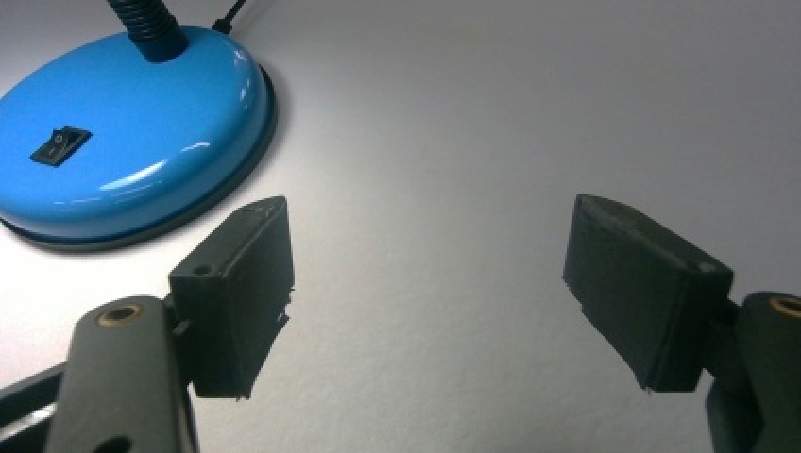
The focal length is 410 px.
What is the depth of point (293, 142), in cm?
20.5
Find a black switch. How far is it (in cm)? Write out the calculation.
Position in the image: (70, 136)
Edge pixels: (42, 163), (77, 128)
Size in the image = sqrt((77 - 42)^2 + (163 - 128)^2) = 49 px
Physical size ≈ 2.1 cm
Distance = focal length * physical size / size in the image = 410 * 2.1 / 49 = 17.6 cm
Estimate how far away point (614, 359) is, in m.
0.135
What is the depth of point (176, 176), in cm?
17.2
